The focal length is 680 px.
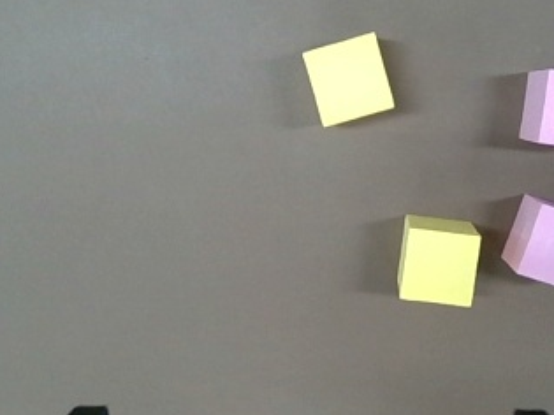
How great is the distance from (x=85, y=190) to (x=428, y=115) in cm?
32.1

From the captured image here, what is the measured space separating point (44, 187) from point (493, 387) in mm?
460

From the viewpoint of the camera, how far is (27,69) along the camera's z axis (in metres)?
0.635

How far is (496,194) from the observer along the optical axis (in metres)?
0.606

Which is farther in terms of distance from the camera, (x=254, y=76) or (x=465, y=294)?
(x=254, y=76)

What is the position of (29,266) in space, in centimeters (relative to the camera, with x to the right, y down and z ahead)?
(-23.0, 5.5, 66.7)

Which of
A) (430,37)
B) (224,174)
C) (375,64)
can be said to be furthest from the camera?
(224,174)

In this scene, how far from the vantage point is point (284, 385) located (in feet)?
2.164

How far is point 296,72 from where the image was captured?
1.993ft

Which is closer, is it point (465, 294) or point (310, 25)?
point (465, 294)

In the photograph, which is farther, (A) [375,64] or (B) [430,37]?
(B) [430,37]

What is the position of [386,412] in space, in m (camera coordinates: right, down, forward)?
(0.106, 0.197, 0.653)

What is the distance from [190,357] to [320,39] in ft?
1.057

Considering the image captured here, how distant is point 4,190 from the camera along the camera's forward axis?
0.657 metres

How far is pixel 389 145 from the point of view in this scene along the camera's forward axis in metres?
0.609

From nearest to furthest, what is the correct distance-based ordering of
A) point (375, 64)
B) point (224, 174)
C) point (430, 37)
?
point (375, 64) → point (430, 37) → point (224, 174)

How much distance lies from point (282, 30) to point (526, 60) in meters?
0.219

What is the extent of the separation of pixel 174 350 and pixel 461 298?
0.911 feet

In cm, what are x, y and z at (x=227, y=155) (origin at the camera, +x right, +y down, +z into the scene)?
(-4.3, -4.7, 62.7)

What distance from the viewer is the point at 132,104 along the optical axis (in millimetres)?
629

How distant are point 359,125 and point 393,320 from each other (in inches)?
7.31

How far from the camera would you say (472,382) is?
0.638m

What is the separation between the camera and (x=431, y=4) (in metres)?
0.584
